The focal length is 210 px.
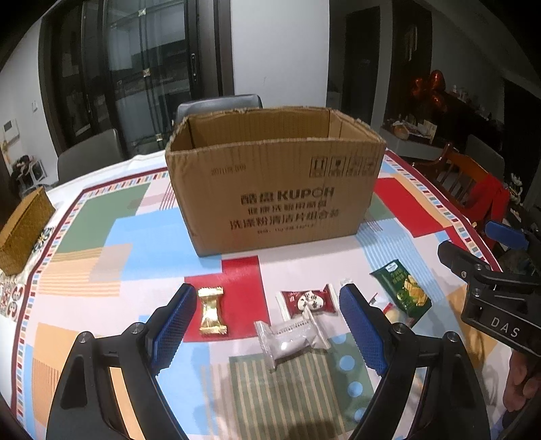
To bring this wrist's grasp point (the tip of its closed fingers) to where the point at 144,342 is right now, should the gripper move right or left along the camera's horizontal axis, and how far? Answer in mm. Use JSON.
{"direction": "left", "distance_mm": 48}

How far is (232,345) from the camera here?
0.186 m

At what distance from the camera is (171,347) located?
0.240 feet

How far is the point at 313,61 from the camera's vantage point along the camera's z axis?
94.7 centimetres

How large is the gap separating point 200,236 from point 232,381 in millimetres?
165

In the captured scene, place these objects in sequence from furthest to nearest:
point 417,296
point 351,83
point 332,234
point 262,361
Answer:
point 351,83
point 332,234
point 417,296
point 262,361

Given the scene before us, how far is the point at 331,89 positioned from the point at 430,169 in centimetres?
302.3

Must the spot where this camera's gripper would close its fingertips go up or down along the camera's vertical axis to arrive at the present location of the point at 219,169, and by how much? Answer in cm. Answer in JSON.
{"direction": "up", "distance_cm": 9.0}

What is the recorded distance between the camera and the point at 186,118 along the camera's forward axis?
0.250 m

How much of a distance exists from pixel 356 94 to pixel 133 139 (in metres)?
2.937

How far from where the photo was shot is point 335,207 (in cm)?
24.1

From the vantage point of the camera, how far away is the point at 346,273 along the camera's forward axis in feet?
0.805

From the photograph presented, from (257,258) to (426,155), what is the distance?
8.625 feet

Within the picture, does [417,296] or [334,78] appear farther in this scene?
[334,78]

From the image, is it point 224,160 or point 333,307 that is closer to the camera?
point 224,160

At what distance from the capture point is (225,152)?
16.9cm

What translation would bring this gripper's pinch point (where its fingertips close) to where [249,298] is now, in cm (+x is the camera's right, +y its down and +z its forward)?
(-2.1, 4.2, 9.5)

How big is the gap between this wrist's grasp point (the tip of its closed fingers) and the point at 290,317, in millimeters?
94

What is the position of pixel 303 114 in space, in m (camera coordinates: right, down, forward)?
(0.055, -0.180, 0.286)

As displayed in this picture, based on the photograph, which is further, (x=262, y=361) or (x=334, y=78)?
(x=334, y=78)

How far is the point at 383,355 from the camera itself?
0.058 meters

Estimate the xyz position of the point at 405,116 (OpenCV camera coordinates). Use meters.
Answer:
(1.678, -1.380, 1.852)

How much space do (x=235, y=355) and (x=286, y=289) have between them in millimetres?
95

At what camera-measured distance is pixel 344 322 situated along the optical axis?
200mm

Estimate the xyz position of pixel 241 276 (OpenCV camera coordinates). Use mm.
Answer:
(-32, 56, 247)

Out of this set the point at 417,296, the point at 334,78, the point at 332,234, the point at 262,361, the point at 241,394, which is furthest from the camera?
the point at 334,78

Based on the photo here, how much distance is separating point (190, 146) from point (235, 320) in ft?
0.793
